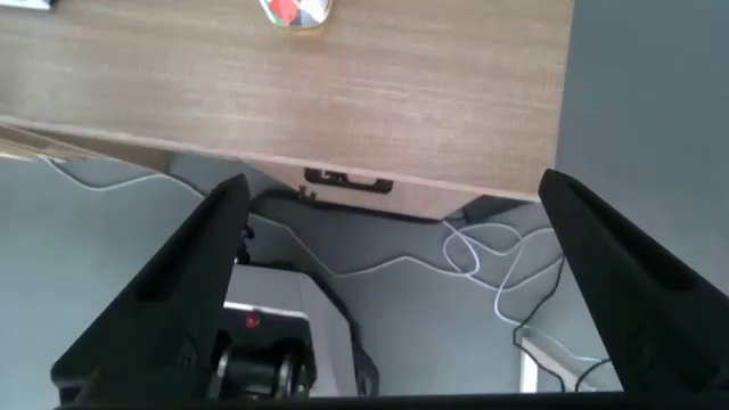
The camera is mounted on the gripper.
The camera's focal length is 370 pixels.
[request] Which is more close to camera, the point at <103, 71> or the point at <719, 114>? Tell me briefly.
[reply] The point at <103, 71> is closer.
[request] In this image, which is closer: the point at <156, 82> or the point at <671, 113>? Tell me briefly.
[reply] The point at <156, 82> is closer to the camera.
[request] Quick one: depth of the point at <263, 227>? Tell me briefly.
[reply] It's roughly 1.011 m from the lens.
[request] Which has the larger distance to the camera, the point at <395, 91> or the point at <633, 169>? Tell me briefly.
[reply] That would be the point at <633, 169>.
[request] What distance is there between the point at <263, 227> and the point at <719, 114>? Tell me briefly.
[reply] It comes to 1.273 m.
